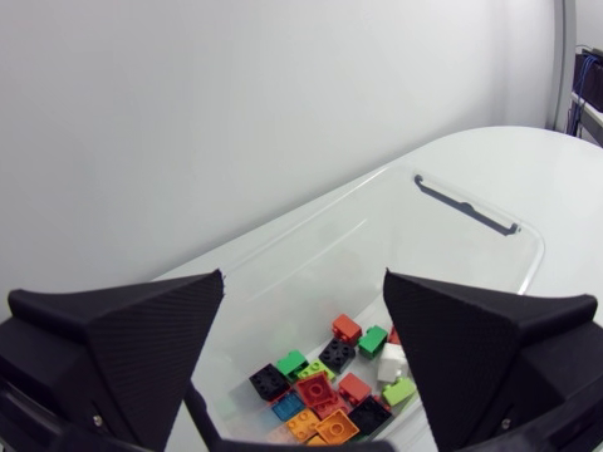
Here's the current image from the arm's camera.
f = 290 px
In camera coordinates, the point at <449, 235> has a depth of 27.2 centimetres.
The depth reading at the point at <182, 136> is 39.3 centimetres.
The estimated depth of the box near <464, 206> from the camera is 24.2 centimetres.
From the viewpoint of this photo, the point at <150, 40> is 29.0 centimetres away.
